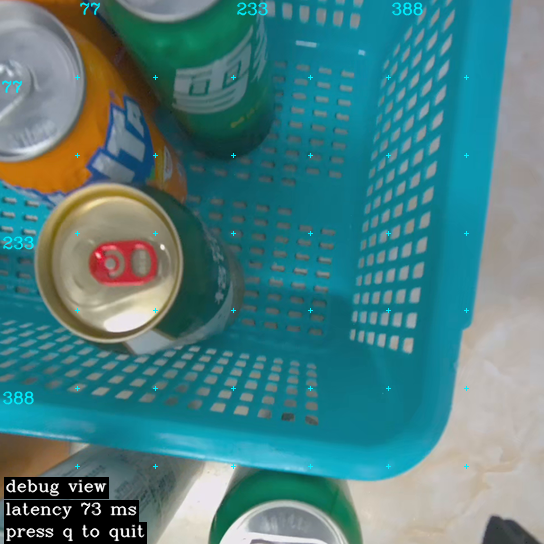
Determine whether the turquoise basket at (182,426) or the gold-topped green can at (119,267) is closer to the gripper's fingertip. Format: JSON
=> {"result": "turquoise basket"}
